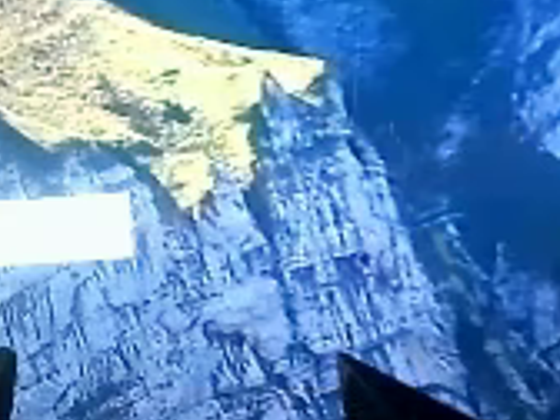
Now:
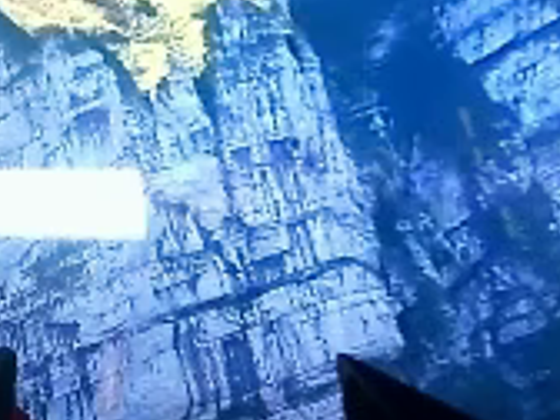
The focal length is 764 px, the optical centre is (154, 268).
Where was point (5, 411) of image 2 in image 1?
on the gripper
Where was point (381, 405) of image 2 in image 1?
on the gripper
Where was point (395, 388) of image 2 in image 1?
on the gripper
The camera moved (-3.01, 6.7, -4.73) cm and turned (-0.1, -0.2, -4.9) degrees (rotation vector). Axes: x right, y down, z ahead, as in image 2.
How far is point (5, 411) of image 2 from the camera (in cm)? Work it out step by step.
Match in image 1: it moves with the camera, so can't triangulate
Depth by eye ≈ 15.7 cm
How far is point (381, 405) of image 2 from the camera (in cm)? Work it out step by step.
Match in image 1: it moves with the camera, so can't triangulate
Depth by eye ≈ 14.1 cm
